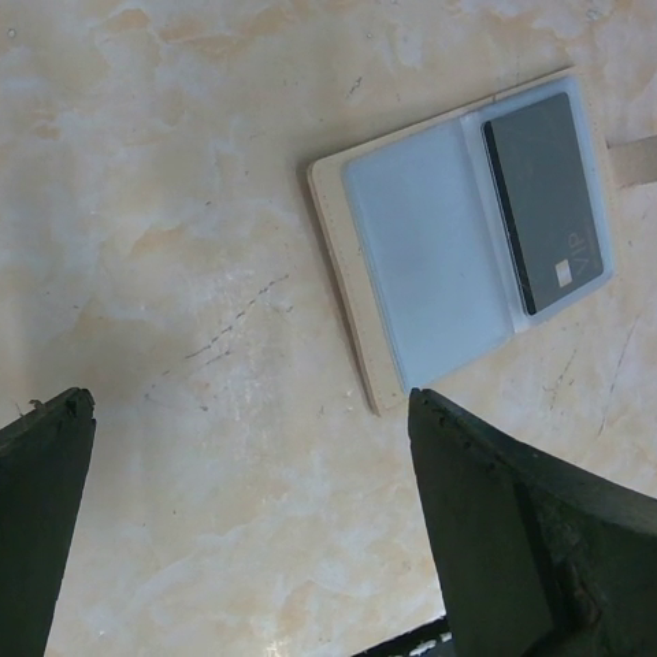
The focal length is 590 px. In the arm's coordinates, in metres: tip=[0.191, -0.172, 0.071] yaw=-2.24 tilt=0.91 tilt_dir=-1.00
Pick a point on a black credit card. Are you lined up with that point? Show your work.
Black credit card: at (531, 136)
Spot straight below the gripper: (180, 380)
Gap right in the picture ≈ 0.150 m
Gap up in the picture ≈ 0.099 m
Picture right, in the arm's axes = (cos(yaw), sin(yaw)) = (cos(-2.24), sin(-2.24)) = (-0.620, -0.784)
Picture up, in the arm's axes = (-sin(yaw), cos(yaw)) = (0.784, -0.620)
Move = gap right · picture right + gap up · picture up = 0.150 · (-0.620, -0.784) + 0.099 · (0.784, -0.620) = (-0.015, -0.179) m
Goal = tip + move = (0.191, -0.172) + (-0.015, -0.179) = (0.176, -0.351) m
Distance to move = √((-0.015)² + (-0.179)²) = 0.180 m
Lined up (within 0.02 m)? 0.180 ≥ 0.02, so no
